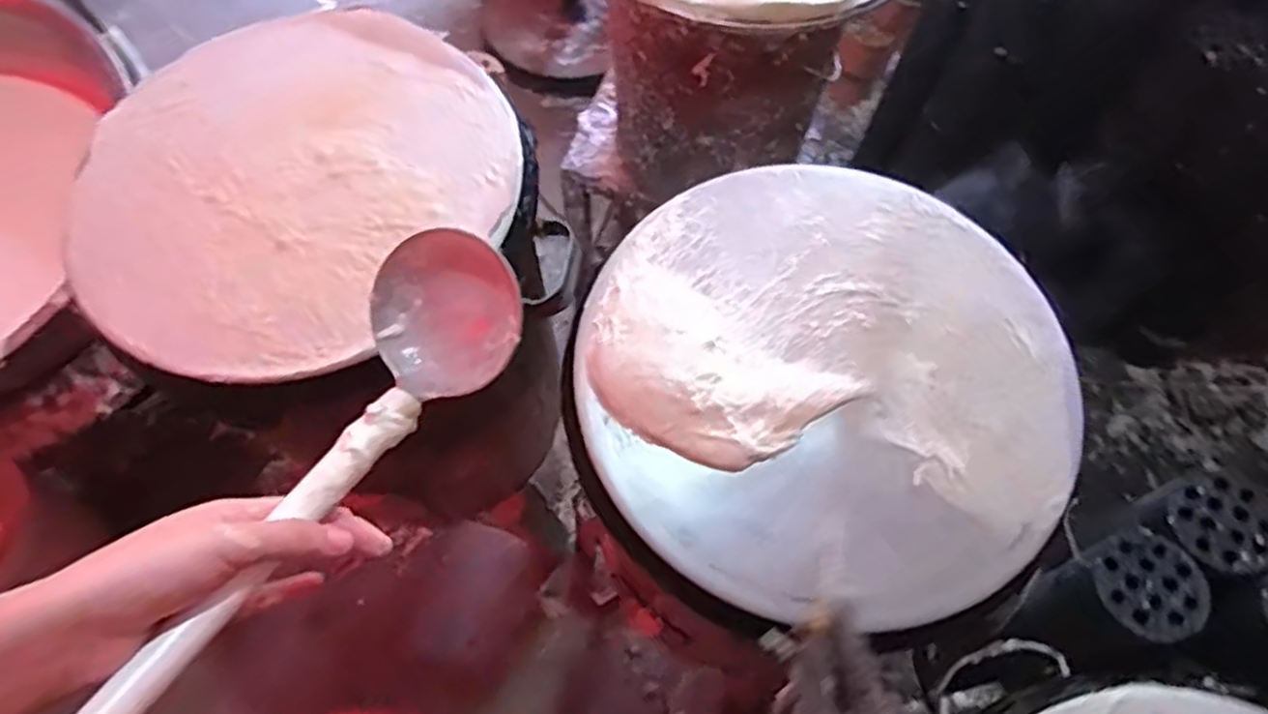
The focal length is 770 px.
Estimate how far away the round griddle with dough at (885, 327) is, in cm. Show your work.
Endpoints: (564, 406), (1083, 406)
Real size ~ 39.5 cm
Apparent size = 1083 - 564 = 519 px
Depth = focal length * real size / apparent size = 770 * 39.5 / 519 = 58.6 cm
